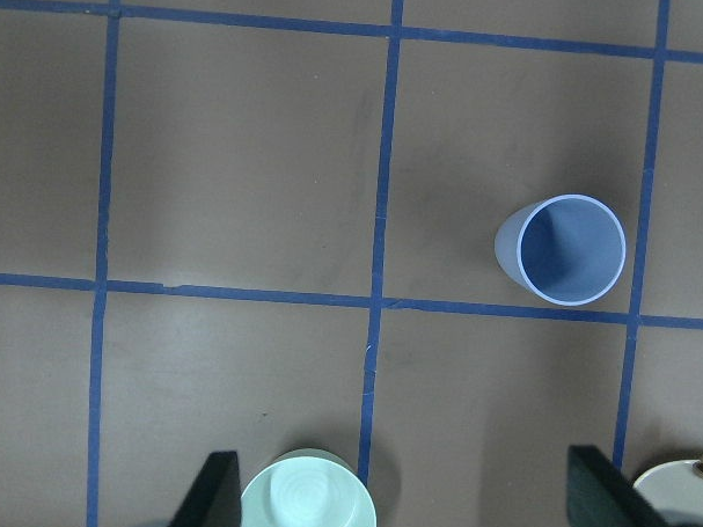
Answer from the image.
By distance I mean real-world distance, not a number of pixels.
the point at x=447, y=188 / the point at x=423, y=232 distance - 44 mm.
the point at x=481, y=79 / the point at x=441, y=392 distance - 279 mm.
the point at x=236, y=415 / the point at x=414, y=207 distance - 244 mm.
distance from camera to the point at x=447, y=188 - 473 mm.
